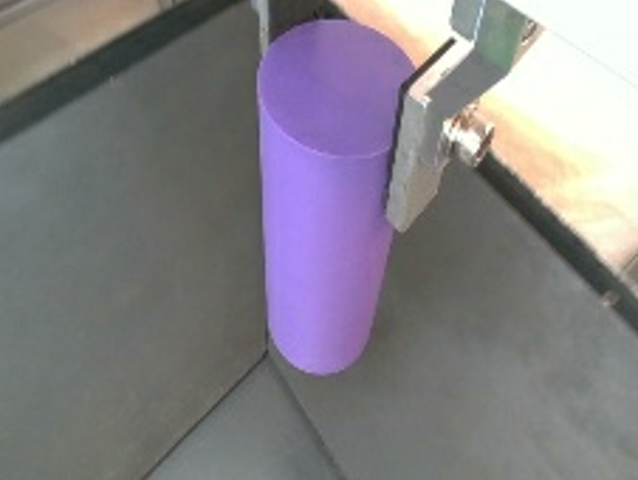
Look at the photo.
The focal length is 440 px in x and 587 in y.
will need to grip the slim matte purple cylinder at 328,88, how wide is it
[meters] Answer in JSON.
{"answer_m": 0.040}

